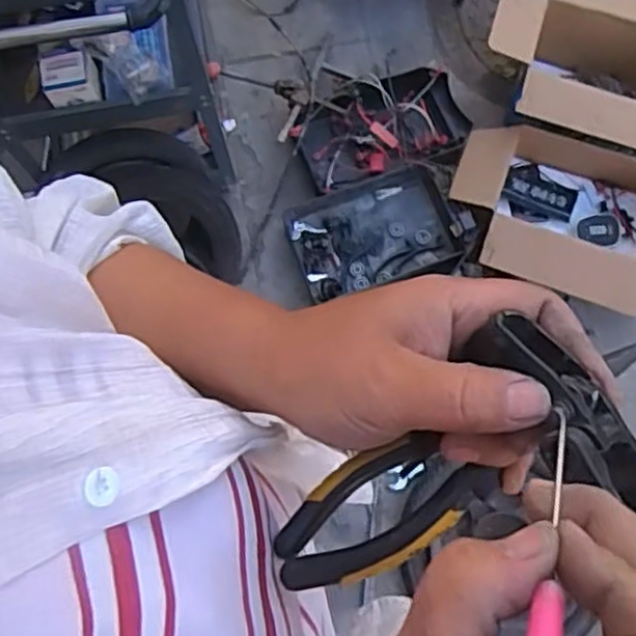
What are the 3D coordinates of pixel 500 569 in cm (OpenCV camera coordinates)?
(4.8, 6.5, 20.3)

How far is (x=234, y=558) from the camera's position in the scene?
0.287 m

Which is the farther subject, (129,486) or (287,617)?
(287,617)

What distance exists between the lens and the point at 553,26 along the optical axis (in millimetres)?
1501

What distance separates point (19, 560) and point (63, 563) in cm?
1.6

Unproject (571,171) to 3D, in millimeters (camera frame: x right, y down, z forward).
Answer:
(546, -318, 1547)

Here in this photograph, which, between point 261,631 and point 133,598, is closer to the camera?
point 133,598

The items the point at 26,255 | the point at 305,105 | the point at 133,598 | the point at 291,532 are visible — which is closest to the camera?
the point at 133,598

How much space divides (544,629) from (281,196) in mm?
1429

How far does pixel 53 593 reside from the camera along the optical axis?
0.237 meters

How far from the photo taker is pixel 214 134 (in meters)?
1.290

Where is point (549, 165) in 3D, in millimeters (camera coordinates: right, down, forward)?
(500, -332, 1547)

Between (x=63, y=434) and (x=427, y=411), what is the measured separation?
12.2 centimetres

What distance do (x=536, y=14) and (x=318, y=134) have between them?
0.527 m

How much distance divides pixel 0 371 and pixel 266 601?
0.137m

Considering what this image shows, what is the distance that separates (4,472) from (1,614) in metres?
0.039

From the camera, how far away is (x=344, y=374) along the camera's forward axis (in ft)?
0.888

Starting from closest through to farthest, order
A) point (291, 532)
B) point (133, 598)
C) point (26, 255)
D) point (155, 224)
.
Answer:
point (133, 598)
point (26, 255)
point (291, 532)
point (155, 224)

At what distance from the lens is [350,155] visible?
1564 millimetres

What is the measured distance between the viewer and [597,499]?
218mm

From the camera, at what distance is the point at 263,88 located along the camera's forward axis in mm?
1596

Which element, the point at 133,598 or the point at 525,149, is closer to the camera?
the point at 133,598

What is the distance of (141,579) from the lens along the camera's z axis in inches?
10.07
